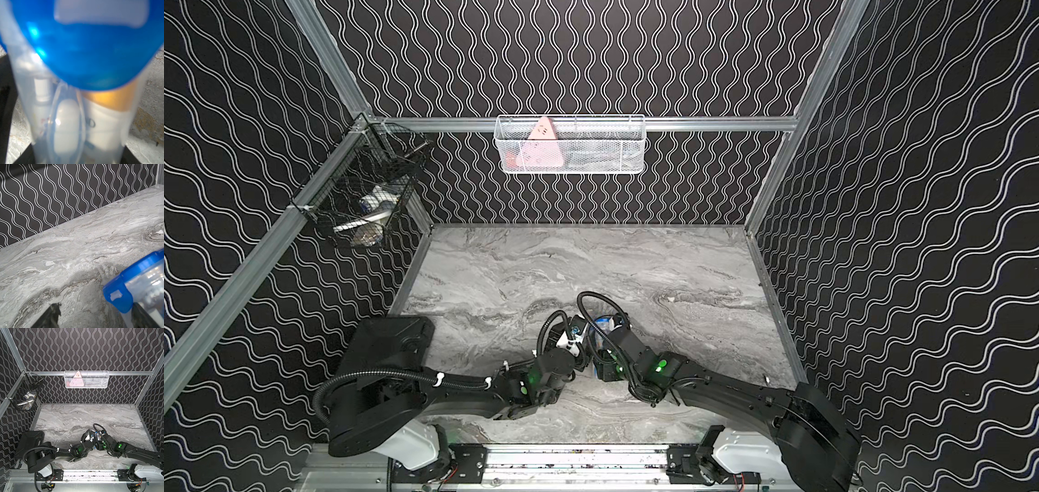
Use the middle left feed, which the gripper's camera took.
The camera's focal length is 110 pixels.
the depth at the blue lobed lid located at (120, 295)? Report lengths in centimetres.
9.3

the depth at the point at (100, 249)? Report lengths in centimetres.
34.3

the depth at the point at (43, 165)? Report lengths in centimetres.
45.3

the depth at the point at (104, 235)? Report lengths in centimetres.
38.9

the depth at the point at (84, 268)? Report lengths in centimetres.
30.9

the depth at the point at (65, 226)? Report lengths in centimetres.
51.1

